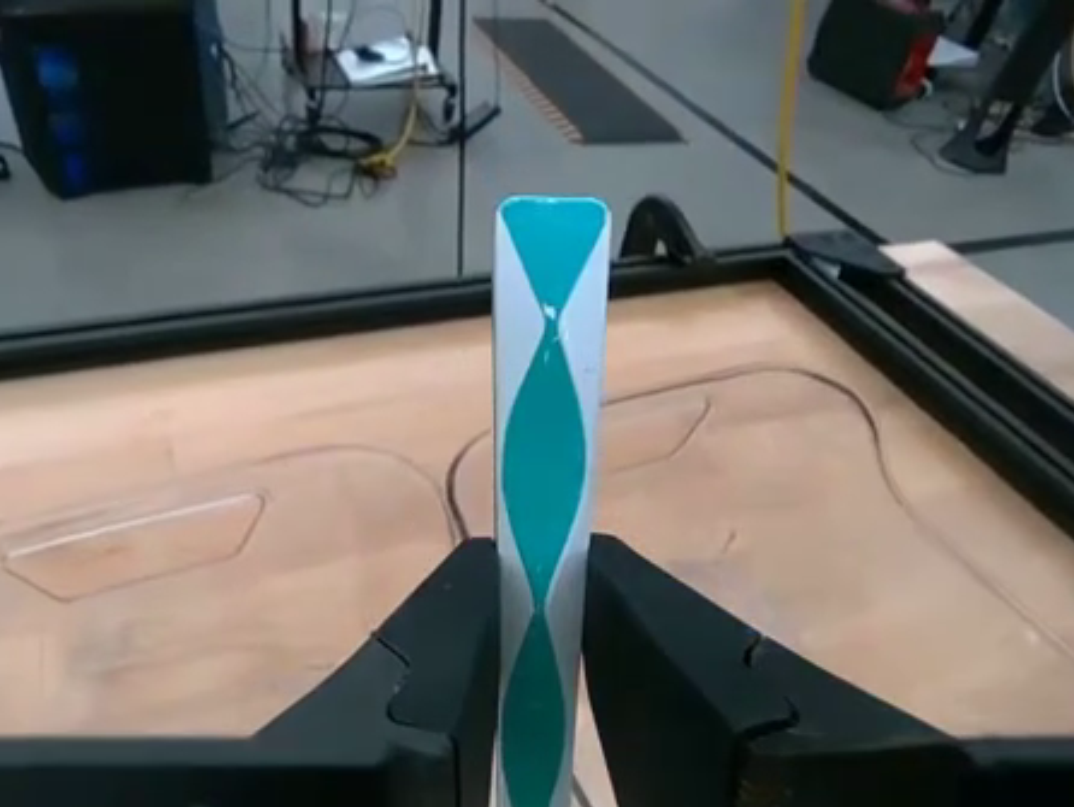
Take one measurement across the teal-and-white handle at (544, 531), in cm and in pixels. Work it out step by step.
Physical span ≈ 1.1 cm
Edges: (495, 530), (589, 533)
Apparent span = √((589 − 495)² + (533 − 530)²) = 94 px
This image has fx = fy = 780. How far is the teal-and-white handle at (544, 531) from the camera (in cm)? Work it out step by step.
Depth = focal length × physical span / apparent span = 780 × 1.1 / 94 = 9.1 cm
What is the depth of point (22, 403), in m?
0.38
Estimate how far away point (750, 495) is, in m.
0.40
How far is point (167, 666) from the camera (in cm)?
29.1
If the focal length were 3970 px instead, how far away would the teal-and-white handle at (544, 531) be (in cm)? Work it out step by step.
Depth = focal length × physical span / apparent span = 3970 × 1.1 / 94 = 46.5 cm
